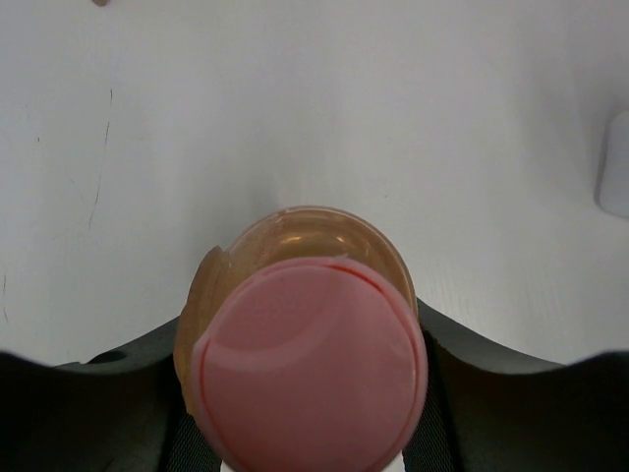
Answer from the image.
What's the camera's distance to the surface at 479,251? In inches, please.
10.4

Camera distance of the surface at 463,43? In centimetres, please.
28.9

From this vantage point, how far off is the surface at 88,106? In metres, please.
0.265

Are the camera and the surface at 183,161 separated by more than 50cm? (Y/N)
N.

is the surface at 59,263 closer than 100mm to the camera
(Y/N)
N.

